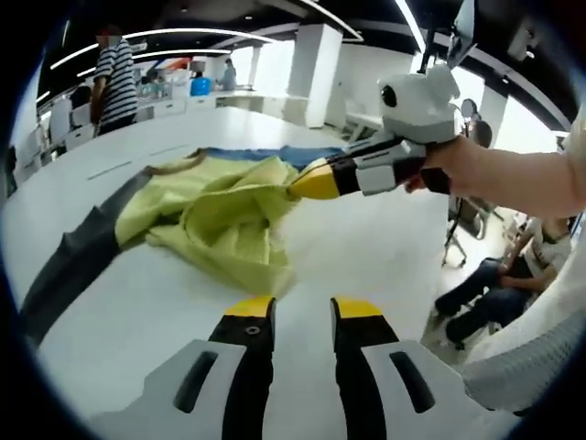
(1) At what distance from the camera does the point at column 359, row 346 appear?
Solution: 6.3 centimetres
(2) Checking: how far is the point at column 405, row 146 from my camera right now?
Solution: 14.5 centimetres
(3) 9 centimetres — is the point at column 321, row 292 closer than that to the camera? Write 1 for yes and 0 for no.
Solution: 0
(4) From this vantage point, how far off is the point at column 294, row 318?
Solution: 13.6 centimetres
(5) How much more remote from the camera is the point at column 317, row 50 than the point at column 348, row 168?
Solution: 265.7 centimetres
